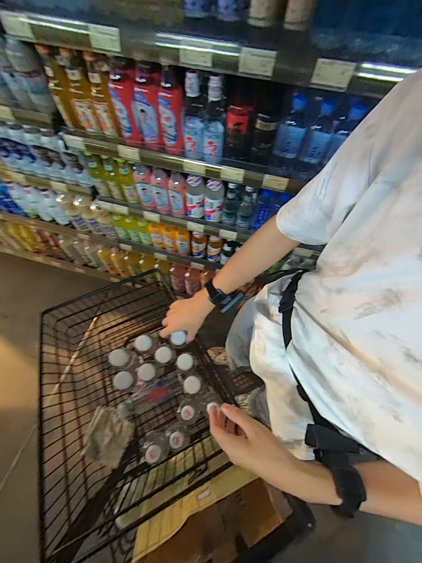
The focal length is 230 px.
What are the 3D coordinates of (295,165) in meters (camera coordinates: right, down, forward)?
(0.233, -0.320, 0.639)

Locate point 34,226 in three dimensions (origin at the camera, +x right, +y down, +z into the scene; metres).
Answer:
(-1.000, -0.315, 1.298)

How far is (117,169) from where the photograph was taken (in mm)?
823

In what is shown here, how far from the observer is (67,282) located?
1.647 metres

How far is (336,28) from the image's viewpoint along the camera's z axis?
38.6 centimetres

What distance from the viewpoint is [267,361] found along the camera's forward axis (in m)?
0.465

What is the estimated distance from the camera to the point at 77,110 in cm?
65.4

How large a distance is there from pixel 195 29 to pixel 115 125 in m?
0.331

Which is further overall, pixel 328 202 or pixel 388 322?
pixel 328 202

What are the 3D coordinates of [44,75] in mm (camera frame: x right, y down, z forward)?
(-446, -552, 611)

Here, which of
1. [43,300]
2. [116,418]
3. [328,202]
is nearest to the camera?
[328,202]

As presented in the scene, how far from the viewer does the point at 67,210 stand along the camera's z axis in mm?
1125

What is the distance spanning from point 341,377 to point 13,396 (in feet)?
5.657

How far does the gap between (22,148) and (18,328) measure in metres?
1.153

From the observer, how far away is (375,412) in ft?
0.923

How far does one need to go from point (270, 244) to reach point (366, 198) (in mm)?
194

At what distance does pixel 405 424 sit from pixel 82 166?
1.080 meters

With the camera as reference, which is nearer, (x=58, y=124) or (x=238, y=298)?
(x=238, y=298)

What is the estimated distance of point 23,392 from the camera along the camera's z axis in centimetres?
132.5

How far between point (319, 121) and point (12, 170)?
1.159m

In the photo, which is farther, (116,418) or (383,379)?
(116,418)

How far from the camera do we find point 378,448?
0.880 ft

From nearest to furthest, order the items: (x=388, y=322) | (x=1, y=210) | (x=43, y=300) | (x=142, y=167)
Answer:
1. (x=388, y=322)
2. (x=142, y=167)
3. (x=1, y=210)
4. (x=43, y=300)
